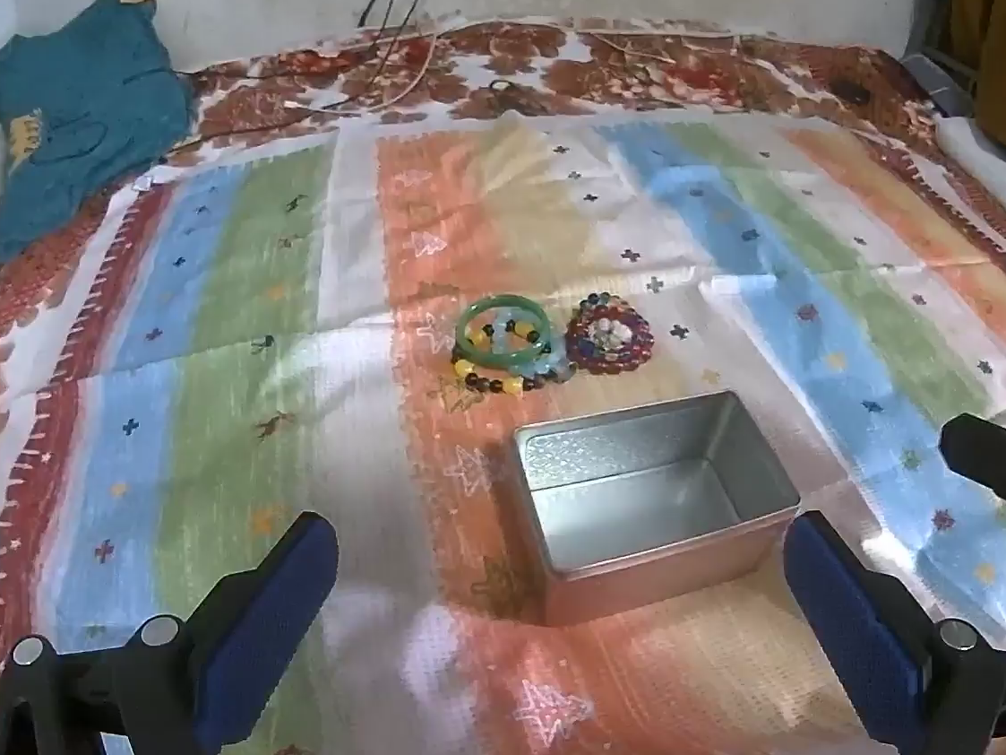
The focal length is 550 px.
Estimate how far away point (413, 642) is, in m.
0.251
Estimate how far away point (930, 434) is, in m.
0.393
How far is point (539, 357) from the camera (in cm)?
42.4
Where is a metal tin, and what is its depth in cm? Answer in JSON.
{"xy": [642, 504], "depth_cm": 33.6}
